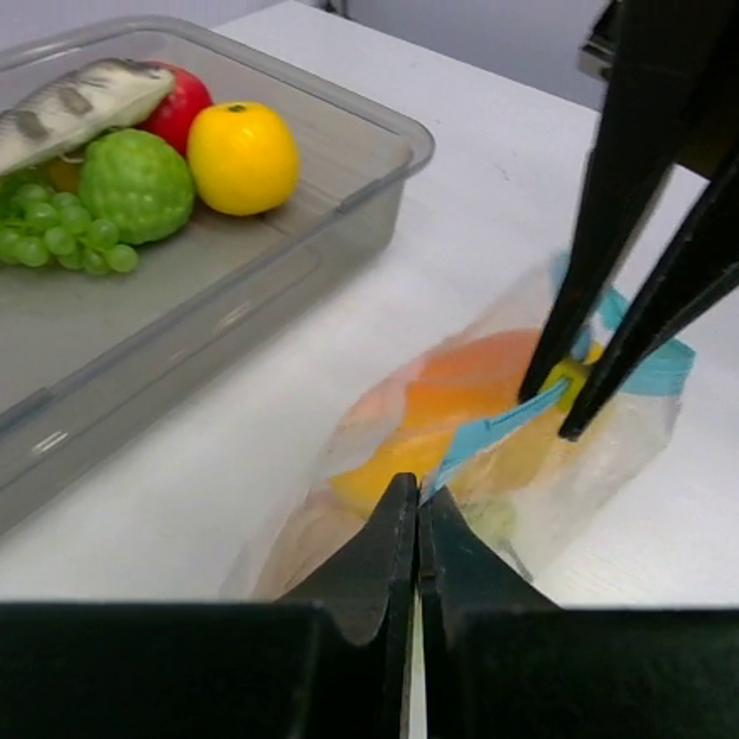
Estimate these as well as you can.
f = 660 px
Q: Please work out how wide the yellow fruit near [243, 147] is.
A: around 75 mm
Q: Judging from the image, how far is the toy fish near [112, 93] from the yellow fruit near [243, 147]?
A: around 89 mm
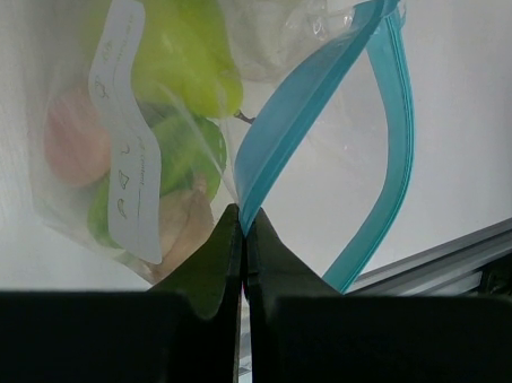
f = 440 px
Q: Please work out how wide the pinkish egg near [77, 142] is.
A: around 37 mm
